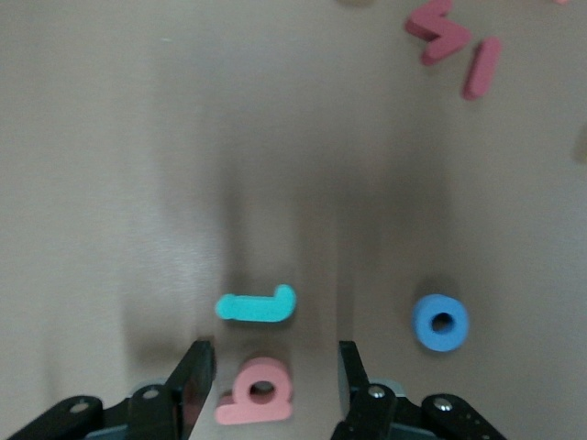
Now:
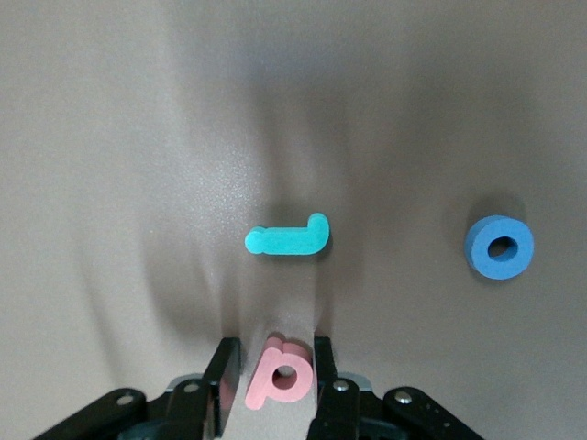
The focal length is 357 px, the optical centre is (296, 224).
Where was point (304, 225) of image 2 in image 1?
[272, 295]
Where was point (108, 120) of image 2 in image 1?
[101, 187]
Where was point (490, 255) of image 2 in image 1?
[432, 328]
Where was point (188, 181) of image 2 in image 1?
[168, 247]
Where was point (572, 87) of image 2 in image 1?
[490, 194]
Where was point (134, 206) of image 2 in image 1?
[112, 267]
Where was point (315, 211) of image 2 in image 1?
[281, 283]
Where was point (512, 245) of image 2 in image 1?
[450, 321]
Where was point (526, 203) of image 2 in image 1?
[460, 285]
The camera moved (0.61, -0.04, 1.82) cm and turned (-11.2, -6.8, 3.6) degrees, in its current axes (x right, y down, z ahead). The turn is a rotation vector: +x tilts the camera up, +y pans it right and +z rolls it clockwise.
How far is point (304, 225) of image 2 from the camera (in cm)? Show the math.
Same point in image 1: (272, 295)
Lens distortion: small
Corrected for the turn = (272, 295) rotated by (11.2, 6.8, -3.6) degrees = (317, 224)
Disparity in x = 317 - 304 = 13 px
Pixels from centre = 317 - 296 = 21 px
Depth = (focal length × move right - pixels from centre × move ahead) / disparity = (357 × 0.61 - 21 × 1.82) / 13 = (217.77 - 38.22) / 13 = 179.55 / 13 = 13.8 cm
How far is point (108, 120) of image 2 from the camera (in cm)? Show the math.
Same point in image 1: (101, 187)
Lens distortion: small
Corrected for the turn = (101, 187) rotated by (11.2, 6.8, -3.6) degrees = (143, 129)
Disparity in x = 143 - 108 = 35 px
Pixels from centre = 143 - 296 = -153 px
Depth = (focal length × move right - pixels from centre × move ahead) / disparity = (357 × 0.61 - (-153) × 1.82) / 35 = (217.77 - (-278.46)) / 35 = 496.23 / 35 = 14.2 cm
